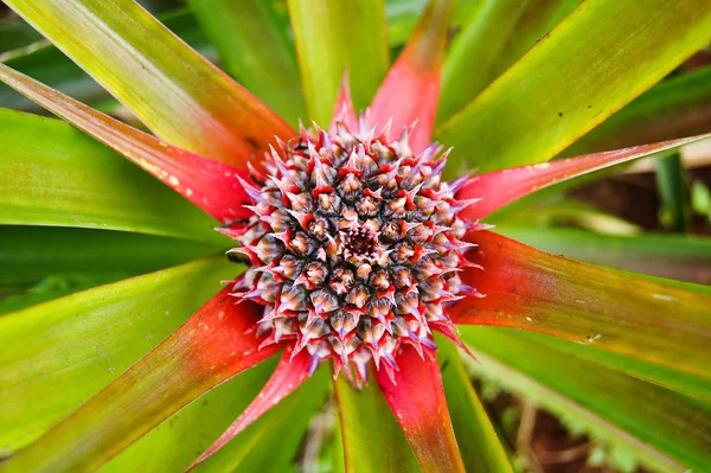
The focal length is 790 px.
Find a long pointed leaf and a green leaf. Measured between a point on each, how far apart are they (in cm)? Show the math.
Long pointed leaf: pixel (548, 177), depth ≈ 23.2 cm
Green leaf: pixel (629, 365), depth ≈ 24.7 cm
Difference in the image plane ≈ 6.4 cm
Depth difference = 24.7 - 23.2 = 1.5 cm
Distance = √(difference in the image plane² + depth difference²) = √(6.4² + 1.5²) = 6.6 cm
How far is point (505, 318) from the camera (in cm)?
22.6
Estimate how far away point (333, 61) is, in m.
0.282
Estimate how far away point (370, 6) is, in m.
0.269
